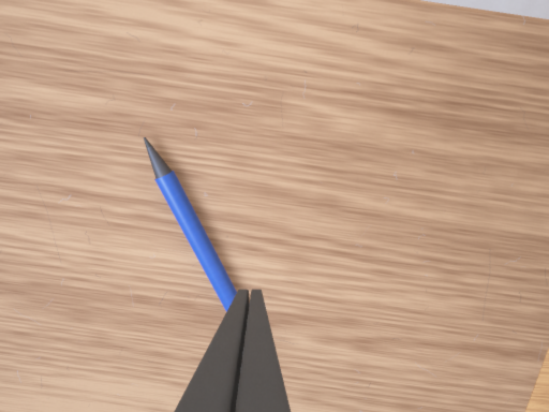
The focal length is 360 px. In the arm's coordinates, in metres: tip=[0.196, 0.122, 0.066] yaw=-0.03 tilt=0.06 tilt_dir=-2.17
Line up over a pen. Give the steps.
Pen: at (191, 226)
Spot straight below the gripper: (262, 225)
Gap right in the image ≈ -0.037 m
Gap up in the image ≈ 0.003 m
Image right, in the arm's axes = (cos(yaw), sin(yaw)) = (cos(-0.03), sin(-0.03)) = (1.000, -0.030)
Image up, in the arm's axes = (-sin(yaw), cos(yaw)) = (0.030, 1.000)
Move = gap right × image right + gap up × image up = -0.037 × (1.000, -0.030) + 0.003 × (0.030, 1.000) = (-0.037, 0.004) m
Target = tip + move = (0.196, 0.122) + (-0.037, 0.004) = (0.159, 0.126) m
Length of the move = √((-0.037)² + 0.004²) = 0.037 m
Lined up before the move (within 0.02 m)? 0.037 ≥ 0.02, so no
